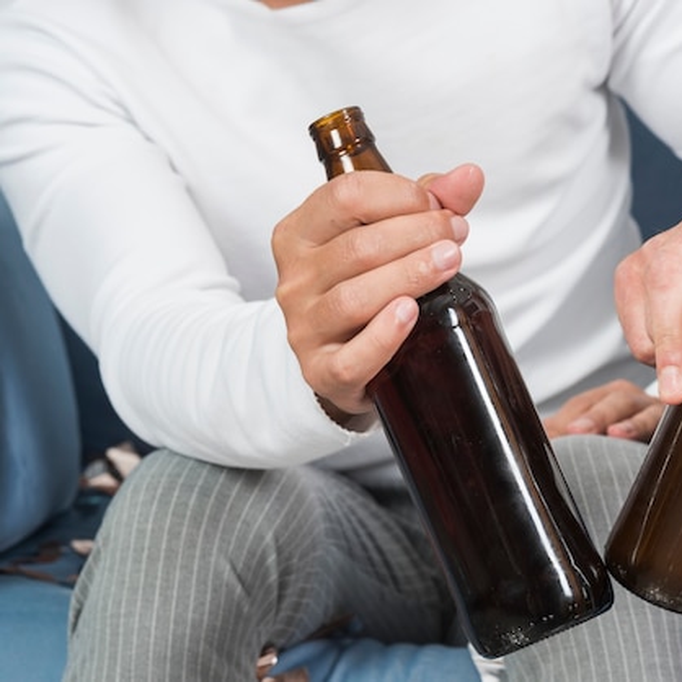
Q1. I'm wondering whether the amber glass bottle seen at (x=477, y=456) is less wide than 0.13 m.
A1. yep

Q2. What is the real-world size of the amber glass bottle seen at (x=477, y=456) at its longest? Reply in plain English.
A2. Approximately 0.259 m.

Q3. 0.038 m of clearance, enough for the bottle mouth seen at (x=340, y=132)?
A3. yep

Q4. How far off is the amber glass bottle seen at (x=477, y=456) from the bottle mouth seen at (x=340, y=132)? Reply in plain English.
A4. Best guess: 0.165 m.

